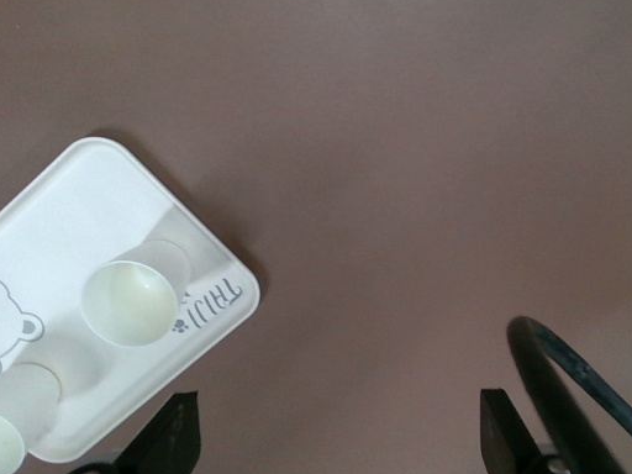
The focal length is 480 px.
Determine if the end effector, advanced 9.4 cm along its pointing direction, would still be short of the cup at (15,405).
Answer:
yes
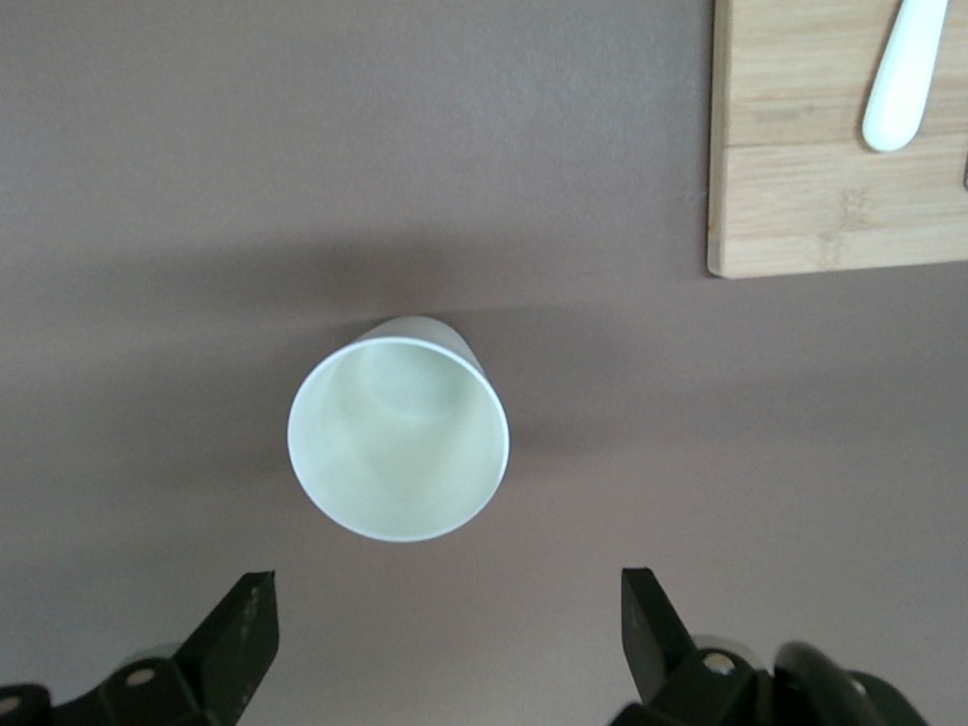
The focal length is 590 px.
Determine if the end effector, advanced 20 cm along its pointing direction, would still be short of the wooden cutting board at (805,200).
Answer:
no
